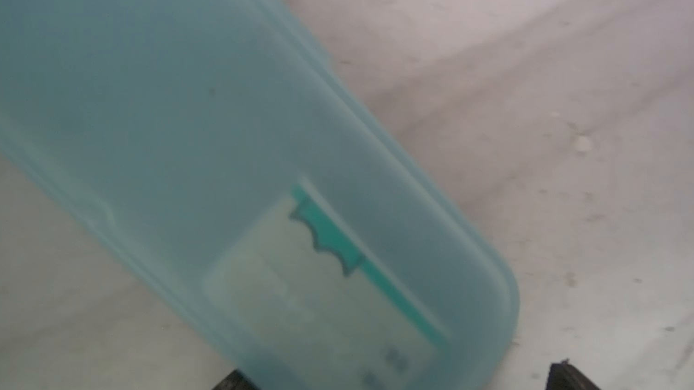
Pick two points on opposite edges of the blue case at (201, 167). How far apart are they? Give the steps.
True size ≈ 8.4 cm
Edge pixels: (119, 257), (316, 43)
Size in pixels = √((316 − 119)² + (257 − 43)²) = 291 px
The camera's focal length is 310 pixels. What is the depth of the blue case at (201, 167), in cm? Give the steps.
Distance from the camera = focal length × true size ÷ size in pixels = 310 × 8.4 ÷ 291 = 8.9 cm
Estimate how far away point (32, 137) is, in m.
0.09
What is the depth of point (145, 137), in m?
0.09
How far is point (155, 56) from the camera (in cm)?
9.0
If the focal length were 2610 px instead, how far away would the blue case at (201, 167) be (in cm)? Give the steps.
Distance from the camera = focal length × true size ÷ size in pixels = 2610 × 8.4 ÷ 291 = 75.3 cm
